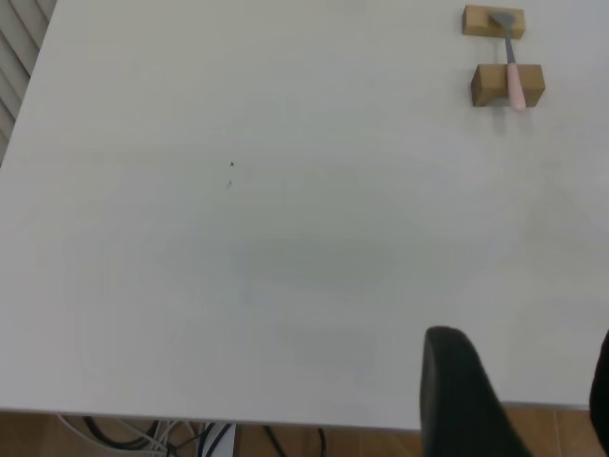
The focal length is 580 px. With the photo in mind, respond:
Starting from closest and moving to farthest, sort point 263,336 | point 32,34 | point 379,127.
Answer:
1. point 263,336
2. point 379,127
3. point 32,34

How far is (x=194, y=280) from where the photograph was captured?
497mm

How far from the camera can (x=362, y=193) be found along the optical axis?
21.04 inches

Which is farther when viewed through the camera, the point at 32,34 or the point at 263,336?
the point at 32,34

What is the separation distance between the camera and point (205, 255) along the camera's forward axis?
1.665ft

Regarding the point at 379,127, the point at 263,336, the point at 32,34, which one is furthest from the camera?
the point at 32,34

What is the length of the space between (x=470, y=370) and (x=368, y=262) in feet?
1.325

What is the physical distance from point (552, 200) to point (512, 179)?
39 millimetres

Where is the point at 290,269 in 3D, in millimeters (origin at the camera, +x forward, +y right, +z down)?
(501, -18, 30)

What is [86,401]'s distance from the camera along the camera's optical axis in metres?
0.455

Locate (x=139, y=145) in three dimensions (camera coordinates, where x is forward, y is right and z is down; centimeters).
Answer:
(55.8, -16.3, -8.6)

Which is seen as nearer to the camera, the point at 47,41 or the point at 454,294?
the point at 454,294

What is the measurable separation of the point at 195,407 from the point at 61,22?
0.439 metres

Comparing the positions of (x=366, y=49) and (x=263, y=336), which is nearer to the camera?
(x=263, y=336)

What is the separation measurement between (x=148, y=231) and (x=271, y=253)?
0.111 meters

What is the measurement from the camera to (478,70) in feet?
1.840

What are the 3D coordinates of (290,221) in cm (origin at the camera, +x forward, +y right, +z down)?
(52.2, -1.8, -1.3)

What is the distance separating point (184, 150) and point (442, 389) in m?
0.495

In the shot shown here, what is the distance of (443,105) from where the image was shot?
578 mm

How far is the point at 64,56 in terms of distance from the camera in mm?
607

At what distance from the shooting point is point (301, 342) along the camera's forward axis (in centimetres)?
47.4

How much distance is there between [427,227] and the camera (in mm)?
519

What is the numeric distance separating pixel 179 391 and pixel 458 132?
1.136ft
